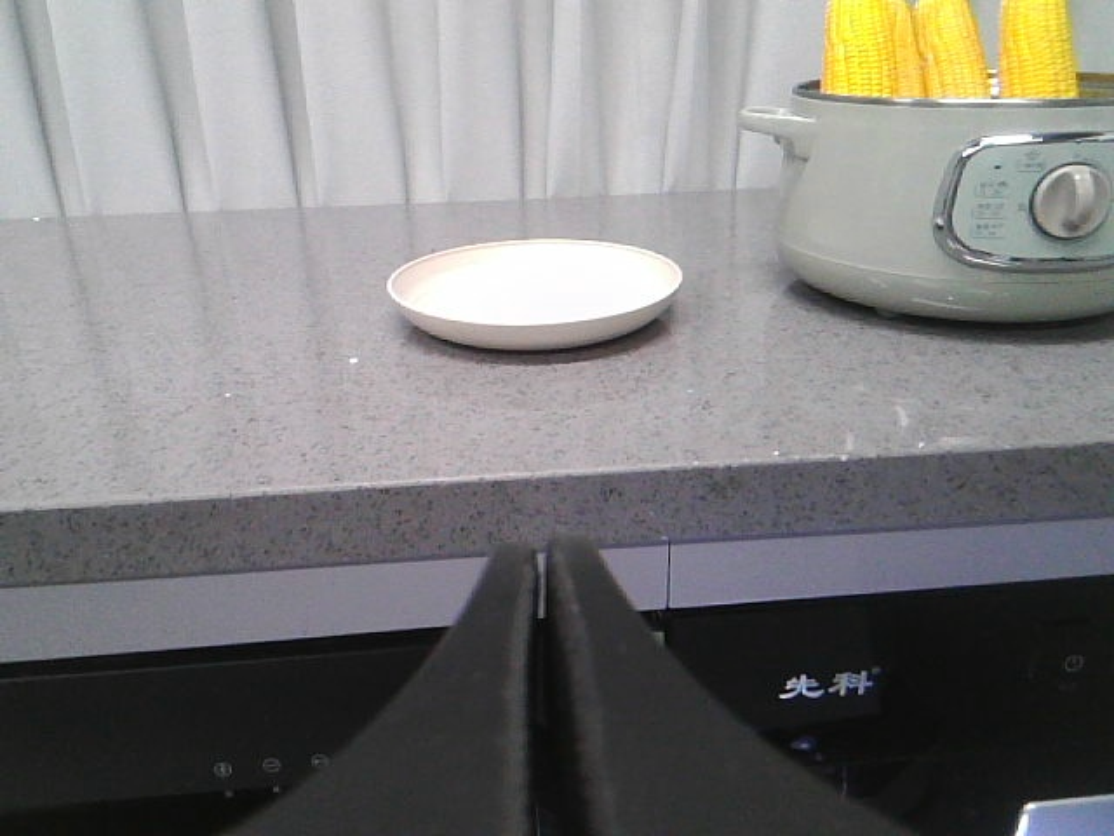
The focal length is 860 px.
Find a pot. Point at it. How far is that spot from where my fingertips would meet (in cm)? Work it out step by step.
Where the fingertips would meet: at (539, 598), depth ≈ 12.0 cm
Pot: at (930, 208), depth ≈ 49.0 cm
Ahead = object depth − fingertip depth = 49.0 − 12.0 = 37.0 cm
Right of the fingertips ≈ 22.1 cm
Down from the fingertips ≈ -12.9 cm
Distance = √(ahead² + right² + down²) = √(37.0² + 22.1² + (-12.9)²) = 45.0 cm
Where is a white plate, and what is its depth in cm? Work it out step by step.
Location: (531, 295)
Edge pixels: (390, 294), (674, 294)
Size in pixels = 674 − 390 = 284 px
Real size ≈ 18.5 cm
Depth = focal length × real size / size in pixels = 860 × 18.5 / 284 = 56.0 cm
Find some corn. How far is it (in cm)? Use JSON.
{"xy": [1038, 53], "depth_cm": 58.4}
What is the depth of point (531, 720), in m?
0.085
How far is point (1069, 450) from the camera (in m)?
0.397
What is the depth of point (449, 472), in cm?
38.9
